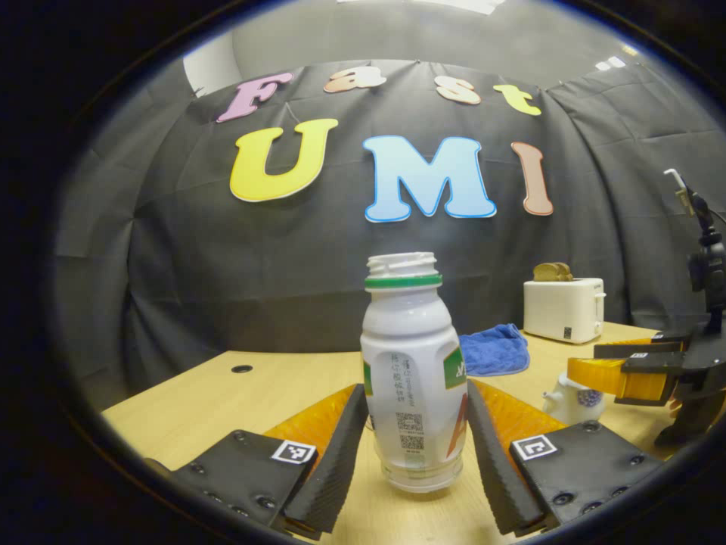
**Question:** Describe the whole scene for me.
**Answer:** A two-fingered gripper is closed around a white plastic bottle with no cap, above a light wooden table. A toaster, a crumpled blue cloth, a small white pot-like item and another gripper are over to the right. Behind the table hangs a dark curtain with colourful letters spelling "Fast UMI".

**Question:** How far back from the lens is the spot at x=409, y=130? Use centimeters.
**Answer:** From the viewpoint of this photo, the spot at x=409, y=130 is 64.2 cm away.

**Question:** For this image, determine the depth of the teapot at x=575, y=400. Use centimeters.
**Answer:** The teapot at x=575, y=400 lies at roughly 13.3 cm from the camera.

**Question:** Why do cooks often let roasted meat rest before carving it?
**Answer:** Resting helps the meat hold on to more of its juices when it is cut.

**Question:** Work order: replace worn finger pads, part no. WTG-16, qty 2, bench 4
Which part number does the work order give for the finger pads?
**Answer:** The part number given is WTG-16.

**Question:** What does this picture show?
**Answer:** It shows a gripper holding an open white bottle at a wooden table, with a dark curtain and big coloured letters behind it.

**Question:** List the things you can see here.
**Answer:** There is a white bottle, two grippers, a toaster with bread, a blue cloth, a small white pot-like item, a wooden table and colourful letters on a dark curtain.

